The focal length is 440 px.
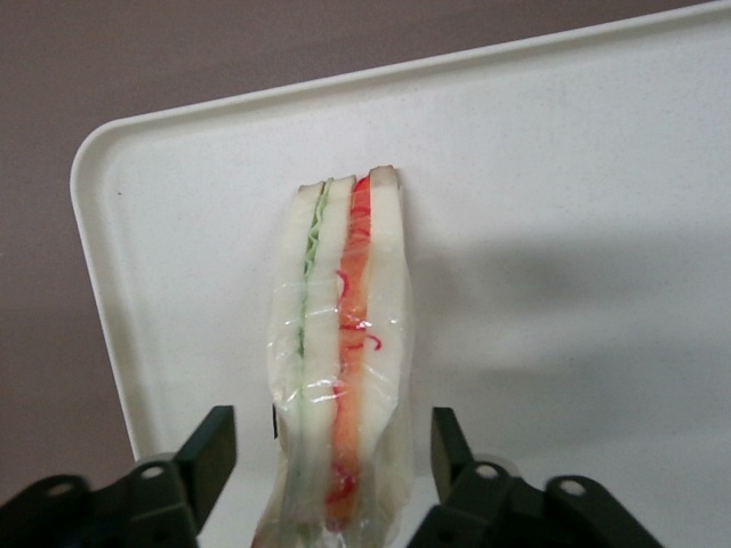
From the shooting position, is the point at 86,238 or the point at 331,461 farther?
the point at 86,238

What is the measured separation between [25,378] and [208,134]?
183mm

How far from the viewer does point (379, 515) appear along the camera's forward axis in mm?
143

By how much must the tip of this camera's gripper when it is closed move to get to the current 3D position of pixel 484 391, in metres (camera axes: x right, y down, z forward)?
(0.068, 0.001, 0.049)

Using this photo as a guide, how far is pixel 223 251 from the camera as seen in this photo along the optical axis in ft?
0.725

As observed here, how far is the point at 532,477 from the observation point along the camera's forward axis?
0.216 meters

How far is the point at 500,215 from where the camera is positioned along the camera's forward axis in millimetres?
196

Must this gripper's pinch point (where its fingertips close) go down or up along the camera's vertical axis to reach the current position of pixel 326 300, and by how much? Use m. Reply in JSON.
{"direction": "up", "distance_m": 0.045}

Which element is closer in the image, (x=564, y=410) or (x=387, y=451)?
(x=387, y=451)

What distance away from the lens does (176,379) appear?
23.8 cm

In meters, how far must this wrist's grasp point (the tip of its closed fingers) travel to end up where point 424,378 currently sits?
0.065

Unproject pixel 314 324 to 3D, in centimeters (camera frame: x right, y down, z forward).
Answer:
(-1.9, 1.6, 15.5)

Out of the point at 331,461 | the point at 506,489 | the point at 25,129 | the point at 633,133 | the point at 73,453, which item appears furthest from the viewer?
the point at 73,453

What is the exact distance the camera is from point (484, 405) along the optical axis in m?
0.213

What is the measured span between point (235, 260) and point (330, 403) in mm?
107

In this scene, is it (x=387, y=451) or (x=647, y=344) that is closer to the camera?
(x=387, y=451)

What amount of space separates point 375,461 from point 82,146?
0.653 ft

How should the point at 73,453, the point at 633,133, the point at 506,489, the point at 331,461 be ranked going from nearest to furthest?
the point at 506,489 < the point at 331,461 < the point at 633,133 < the point at 73,453

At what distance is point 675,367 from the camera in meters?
0.196

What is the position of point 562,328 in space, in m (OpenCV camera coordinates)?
(0.088, 0.022, 0.201)

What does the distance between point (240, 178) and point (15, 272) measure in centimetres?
14.5

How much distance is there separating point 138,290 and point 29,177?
0.084m

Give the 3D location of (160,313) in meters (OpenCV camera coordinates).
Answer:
(-0.110, 0.018, 0.233)

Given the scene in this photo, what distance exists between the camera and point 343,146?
202mm

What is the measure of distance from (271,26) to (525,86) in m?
0.116

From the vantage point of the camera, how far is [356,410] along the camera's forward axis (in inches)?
5.61

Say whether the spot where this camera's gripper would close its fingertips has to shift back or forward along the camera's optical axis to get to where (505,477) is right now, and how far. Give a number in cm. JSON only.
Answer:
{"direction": "back", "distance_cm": 5.5}
